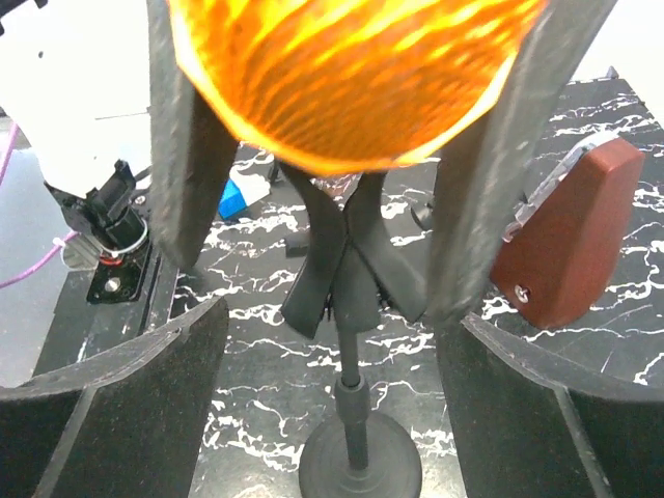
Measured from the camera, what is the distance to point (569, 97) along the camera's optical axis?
2.161 feet

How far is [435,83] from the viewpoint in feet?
0.178

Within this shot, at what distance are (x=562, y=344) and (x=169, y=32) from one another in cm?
47.5

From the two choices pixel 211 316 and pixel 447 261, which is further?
pixel 211 316

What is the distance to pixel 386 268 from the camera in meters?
0.140

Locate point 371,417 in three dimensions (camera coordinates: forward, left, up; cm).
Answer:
(40.9, -4.0, -16.6)

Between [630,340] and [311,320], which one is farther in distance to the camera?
[630,340]

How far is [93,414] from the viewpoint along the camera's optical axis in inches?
2.66

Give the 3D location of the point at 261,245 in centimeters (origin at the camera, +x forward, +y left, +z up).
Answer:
(55.1, 9.5, 1.1)

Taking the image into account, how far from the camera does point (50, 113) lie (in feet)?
1.188

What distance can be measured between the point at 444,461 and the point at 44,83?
0.489 metres

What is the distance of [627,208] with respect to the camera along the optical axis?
347mm

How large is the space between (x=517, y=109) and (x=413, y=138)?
1.8 cm

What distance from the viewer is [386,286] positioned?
14.1 cm

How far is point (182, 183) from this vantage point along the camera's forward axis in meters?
0.070

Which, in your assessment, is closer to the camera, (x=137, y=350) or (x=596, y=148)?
(x=137, y=350)

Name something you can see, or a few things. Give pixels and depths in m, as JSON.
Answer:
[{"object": "stand", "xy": [359, 467], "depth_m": 0.372}, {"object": "brown wedge-shaped case", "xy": [568, 232], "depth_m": 0.356}]

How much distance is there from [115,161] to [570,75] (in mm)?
501
